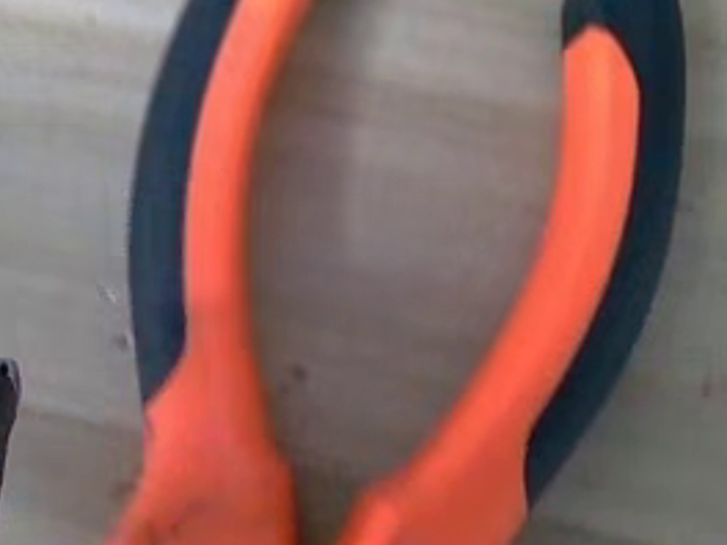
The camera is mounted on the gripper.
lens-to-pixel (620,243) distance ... 0.125 metres
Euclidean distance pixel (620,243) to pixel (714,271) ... 0.018 metres
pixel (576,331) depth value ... 0.121 metres
